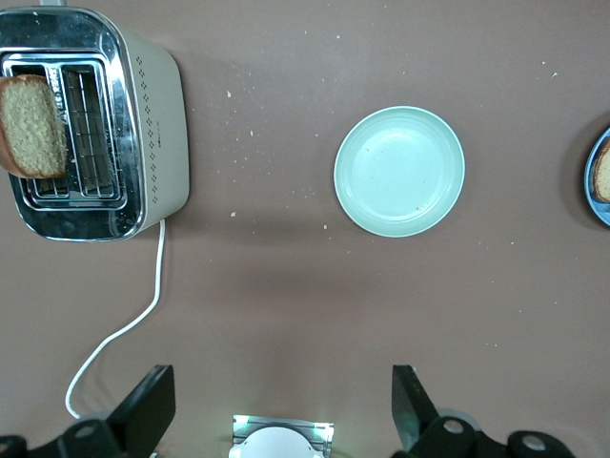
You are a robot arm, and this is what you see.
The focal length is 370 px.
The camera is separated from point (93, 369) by 0.687 m.
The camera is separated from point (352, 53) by 0.536 m.
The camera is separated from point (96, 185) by 0.419 m.
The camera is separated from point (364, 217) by 0.587 m.
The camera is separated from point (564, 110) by 0.551 m.
